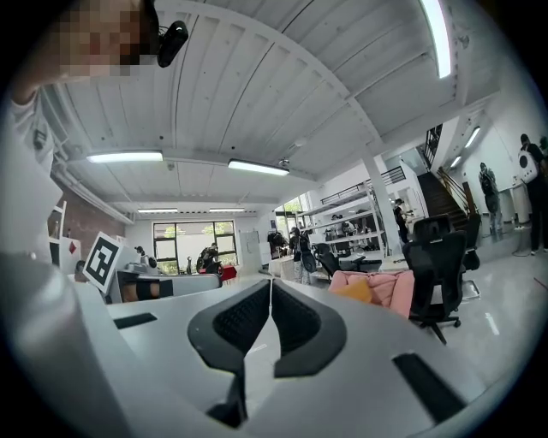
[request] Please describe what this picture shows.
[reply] The picture is a wide-angle view of a bright indoor workspace with a white ceiling, strip lights, windows, a black office chair, a pink item of furniture or fabric and several people or figures in the background, with dark gripper jaws in the foreground.
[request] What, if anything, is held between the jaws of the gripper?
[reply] The gripper does not appear to be holding anything.
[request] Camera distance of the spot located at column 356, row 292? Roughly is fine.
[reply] Approx. 0.7 metres.
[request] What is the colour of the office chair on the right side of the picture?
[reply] The office chair is black.
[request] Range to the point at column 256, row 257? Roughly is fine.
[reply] Approx. 5.7 metres.
